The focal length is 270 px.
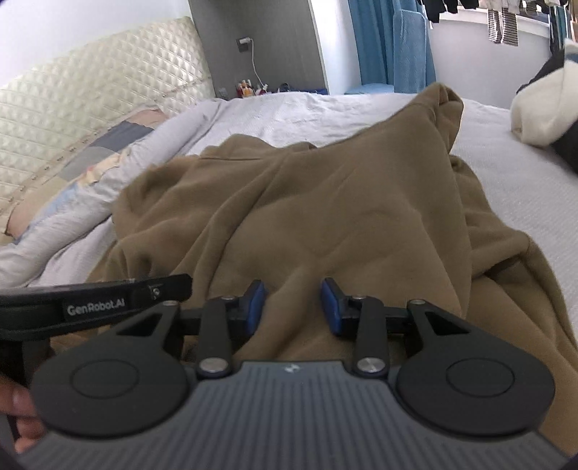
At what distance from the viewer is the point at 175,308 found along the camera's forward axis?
86 millimetres

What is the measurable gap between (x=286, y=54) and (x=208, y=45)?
0.53 meters

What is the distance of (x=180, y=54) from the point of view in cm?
106.9

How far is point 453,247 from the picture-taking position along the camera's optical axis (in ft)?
0.48

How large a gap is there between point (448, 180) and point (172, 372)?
18.6 centimetres

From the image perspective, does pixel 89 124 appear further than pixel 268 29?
No

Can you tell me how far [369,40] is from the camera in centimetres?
192.4

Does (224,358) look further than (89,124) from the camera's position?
No

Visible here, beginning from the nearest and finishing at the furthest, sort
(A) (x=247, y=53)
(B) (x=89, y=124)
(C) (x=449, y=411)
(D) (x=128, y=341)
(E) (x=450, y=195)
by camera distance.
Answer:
(C) (x=449, y=411) → (D) (x=128, y=341) → (E) (x=450, y=195) → (B) (x=89, y=124) → (A) (x=247, y=53)

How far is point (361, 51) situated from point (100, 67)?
213.6cm

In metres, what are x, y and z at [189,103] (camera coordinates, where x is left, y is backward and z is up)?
(0.534, -1.176, 0.624)

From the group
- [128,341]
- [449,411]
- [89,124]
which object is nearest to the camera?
[449,411]

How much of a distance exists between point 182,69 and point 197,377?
4.726ft

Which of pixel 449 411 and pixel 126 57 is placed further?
pixel 126 57

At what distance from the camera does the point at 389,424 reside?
3.9cm

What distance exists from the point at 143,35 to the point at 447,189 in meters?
1.37

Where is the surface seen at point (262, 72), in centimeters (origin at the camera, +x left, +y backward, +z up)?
(22.8, -161.1, 105.7)

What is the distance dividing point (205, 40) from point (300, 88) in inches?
28.16

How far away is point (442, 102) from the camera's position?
0.22 metres

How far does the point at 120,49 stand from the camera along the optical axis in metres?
0.78

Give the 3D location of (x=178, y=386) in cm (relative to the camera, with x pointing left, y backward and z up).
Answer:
(2.6, -4.8, -3.4)

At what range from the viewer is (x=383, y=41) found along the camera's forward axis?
1.85 metres

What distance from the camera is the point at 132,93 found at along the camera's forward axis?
2.921 feet
